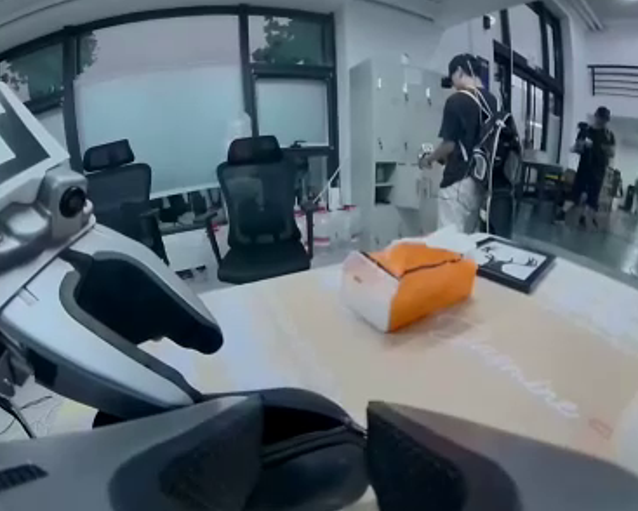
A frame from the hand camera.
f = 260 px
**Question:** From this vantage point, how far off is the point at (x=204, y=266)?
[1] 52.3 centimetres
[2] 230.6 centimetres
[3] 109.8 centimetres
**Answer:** 2

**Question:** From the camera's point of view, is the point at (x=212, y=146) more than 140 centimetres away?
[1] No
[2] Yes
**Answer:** 2

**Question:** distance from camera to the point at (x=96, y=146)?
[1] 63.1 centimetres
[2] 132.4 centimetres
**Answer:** 2

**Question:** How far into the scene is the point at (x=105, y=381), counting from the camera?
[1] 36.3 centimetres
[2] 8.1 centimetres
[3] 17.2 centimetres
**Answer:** 2

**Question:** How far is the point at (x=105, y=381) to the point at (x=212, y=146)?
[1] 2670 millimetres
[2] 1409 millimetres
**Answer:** 1

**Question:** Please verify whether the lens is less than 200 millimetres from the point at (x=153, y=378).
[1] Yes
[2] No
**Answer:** 1

